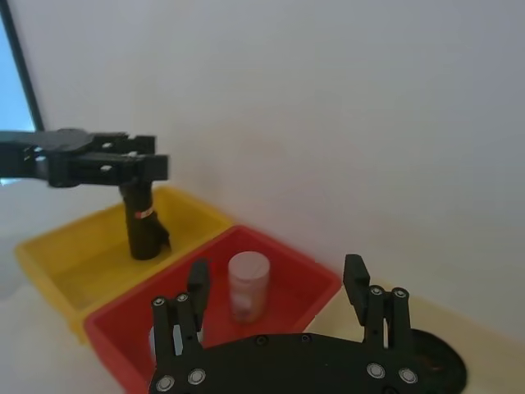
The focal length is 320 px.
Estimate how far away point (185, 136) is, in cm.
51.8
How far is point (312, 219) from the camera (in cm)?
43.1
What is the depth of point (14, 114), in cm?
89.2
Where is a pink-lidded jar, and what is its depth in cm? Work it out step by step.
Location: (248, 267)
Opposite edges: (249, 251), (249, 322)
Size in the image = 322 − 251 = 71 px
True size ≈ 9.0 cm
Depth = focal length × true size / size in the image = 320 × 9.0 / 71 = 40.6 cm
